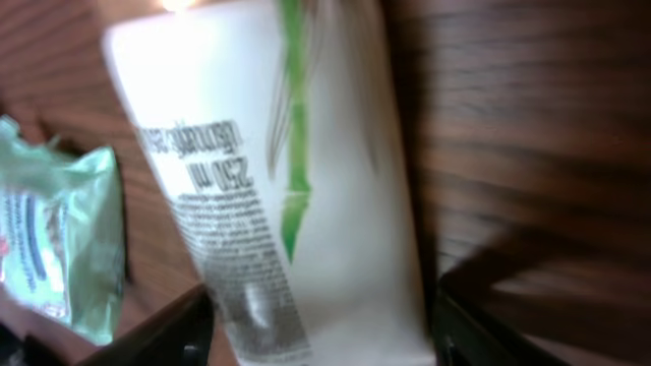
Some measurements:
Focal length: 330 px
| tip-to-white Pantene tube offset | left 1 cm; up 6 cm; back 1 cm |
| fingers to the green snack packet forward along the approach axis | 6 cm |
| required lateral move for the green snack packet | left |
